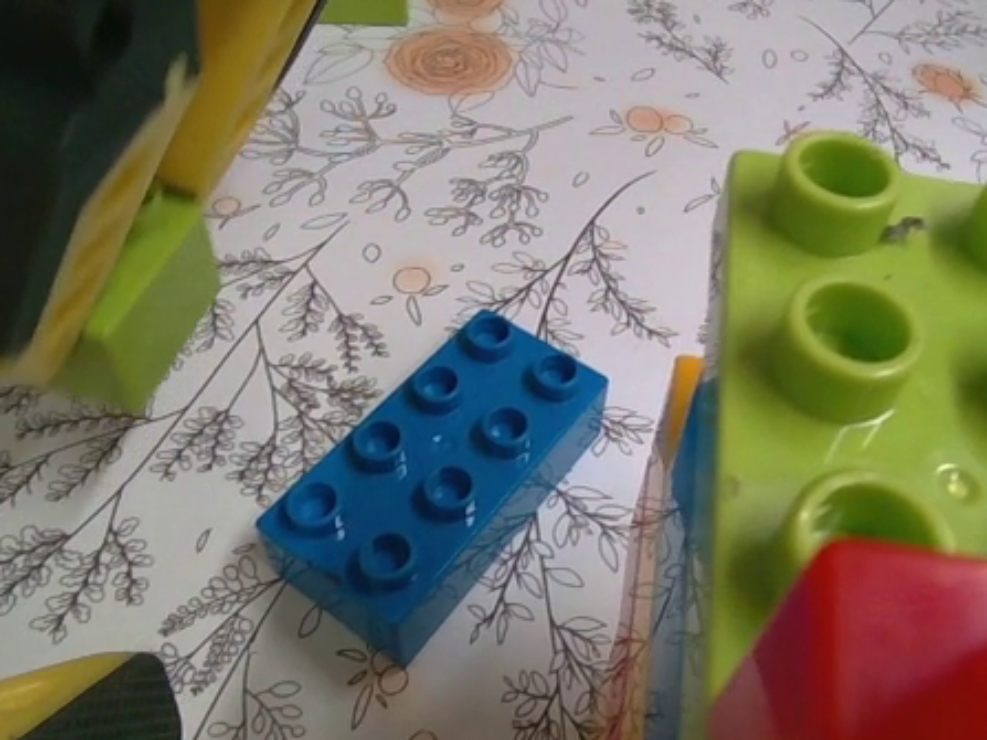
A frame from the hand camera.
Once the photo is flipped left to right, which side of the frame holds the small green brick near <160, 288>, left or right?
right
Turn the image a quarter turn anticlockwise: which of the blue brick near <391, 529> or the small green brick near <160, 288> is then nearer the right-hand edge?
the blue brick
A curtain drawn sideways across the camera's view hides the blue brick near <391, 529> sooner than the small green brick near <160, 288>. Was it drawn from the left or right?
right
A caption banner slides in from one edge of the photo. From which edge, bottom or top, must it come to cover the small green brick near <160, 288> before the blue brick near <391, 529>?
top
